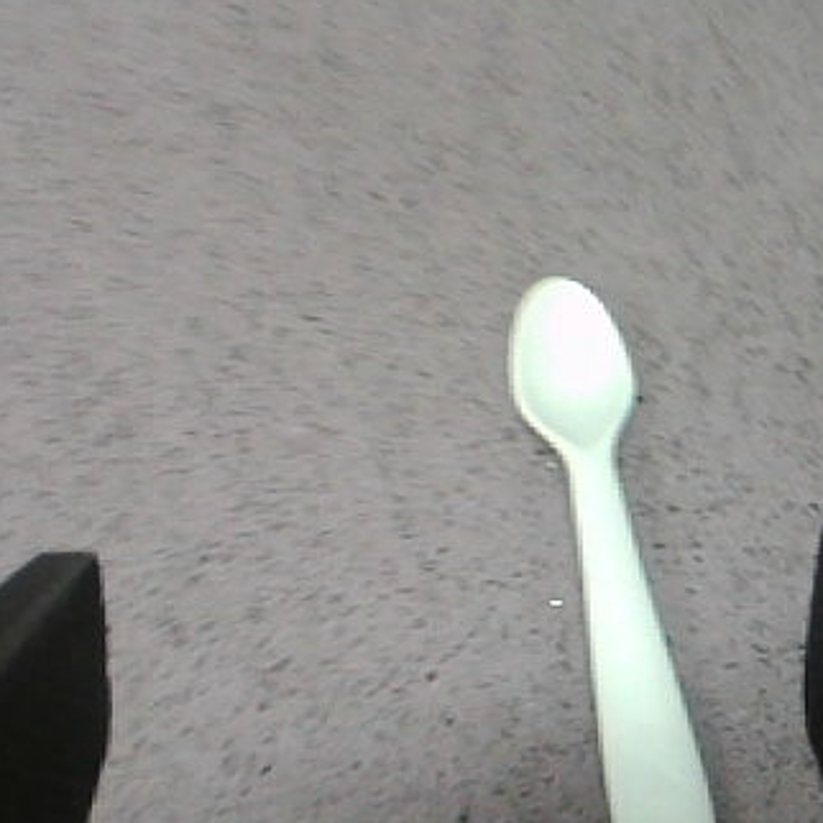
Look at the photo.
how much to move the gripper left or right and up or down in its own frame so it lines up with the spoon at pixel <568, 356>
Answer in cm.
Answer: 3.7cm to the right / 7.3cm down
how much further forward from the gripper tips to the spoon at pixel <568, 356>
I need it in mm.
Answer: 223mm
